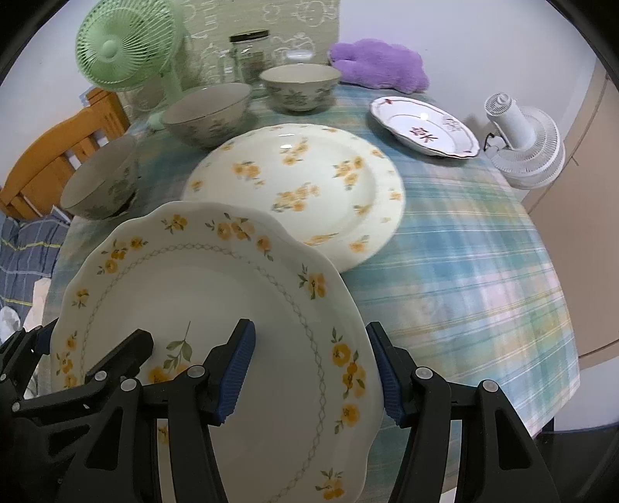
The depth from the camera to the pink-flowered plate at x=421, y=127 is 12.1 inches.
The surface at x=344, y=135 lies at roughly 9.5 inches from the camera.
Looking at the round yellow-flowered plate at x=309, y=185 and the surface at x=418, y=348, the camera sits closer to the surface at x=418, y=348.
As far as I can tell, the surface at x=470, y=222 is 8.8 inches from the camera.
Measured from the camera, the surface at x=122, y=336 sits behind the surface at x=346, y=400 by 1.2 inches.
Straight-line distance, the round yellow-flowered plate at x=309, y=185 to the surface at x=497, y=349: 9.7 inches.
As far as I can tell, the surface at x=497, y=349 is 6.2 inches from the camera.
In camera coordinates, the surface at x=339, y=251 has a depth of 6.6 inches.
